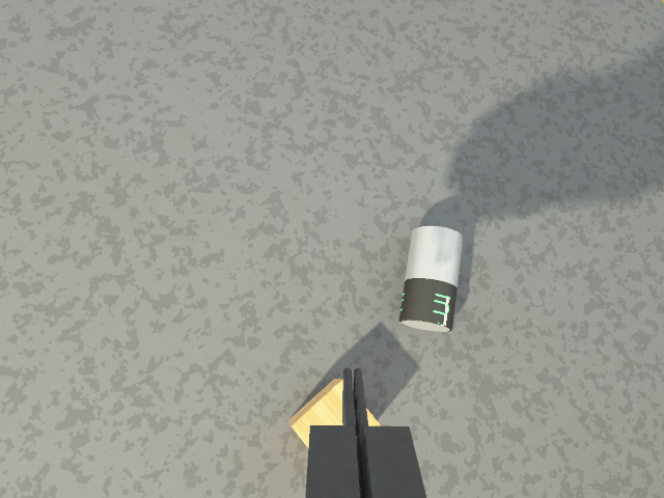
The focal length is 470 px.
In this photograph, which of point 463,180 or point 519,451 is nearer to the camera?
point 519,451

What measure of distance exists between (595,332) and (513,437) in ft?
0.31

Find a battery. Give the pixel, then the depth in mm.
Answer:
[432,279], 282 mm

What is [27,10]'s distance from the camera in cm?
33.1

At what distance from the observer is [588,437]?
301 millimetres

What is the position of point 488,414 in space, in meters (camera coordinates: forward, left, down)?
(0.296, -0.099, 0.105)

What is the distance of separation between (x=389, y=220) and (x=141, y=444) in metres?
0.21

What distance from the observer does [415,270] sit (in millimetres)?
289

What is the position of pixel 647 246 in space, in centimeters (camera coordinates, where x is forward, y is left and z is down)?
(34.4, -23.3, -0.2)

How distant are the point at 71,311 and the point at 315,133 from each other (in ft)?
0.65

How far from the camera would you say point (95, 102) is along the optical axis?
1.048 feet

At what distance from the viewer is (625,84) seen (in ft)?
1.25

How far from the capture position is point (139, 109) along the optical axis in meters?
0.32

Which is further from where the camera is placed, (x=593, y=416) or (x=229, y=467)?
(x=593, y=416)

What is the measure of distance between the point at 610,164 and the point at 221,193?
0.29 m

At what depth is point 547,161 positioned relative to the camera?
1.157 feet

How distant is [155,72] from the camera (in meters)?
0.33

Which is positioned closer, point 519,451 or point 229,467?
point 229,467
